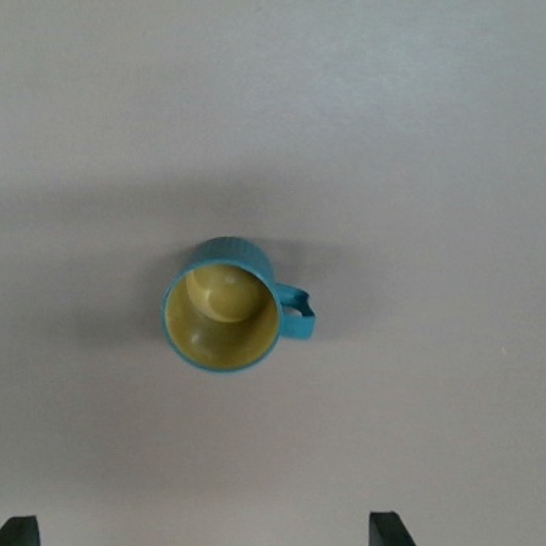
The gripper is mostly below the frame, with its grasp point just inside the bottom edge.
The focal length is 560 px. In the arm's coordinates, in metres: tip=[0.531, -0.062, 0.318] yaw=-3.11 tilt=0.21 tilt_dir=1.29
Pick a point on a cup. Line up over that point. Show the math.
Cup: pixel (224, 304)
Where the gripper would land: (250, 271)
Error right in the picture: about -0.023 m
Error up in the picture: about -0.028 m
Picture right, in the arm's axes = (cos(yaw), sin(yaw)) = (cos(-3.11), sin(-3.11)) = (-1.000, -0.032)
Picture up, in the arm's axes = (-sin(yaw), cos(yaw)) = (0.032, -1.000)
Move = error right * picture right + error up * picture up = -0.023 * (-1.000, -0.032) + (-0.028) * (0.032, -1.000) = (0.022, 0.029) m
Target = tip + move = (0.531, -0.062) + (0.022, 0.029) = (0.553, -0.033) m
Length of the move = sqrt(0.022^2 + 0.029^2) = 0.036 m
Lined up already (within 0.02 m)? 0.036 >= 0.02, so no
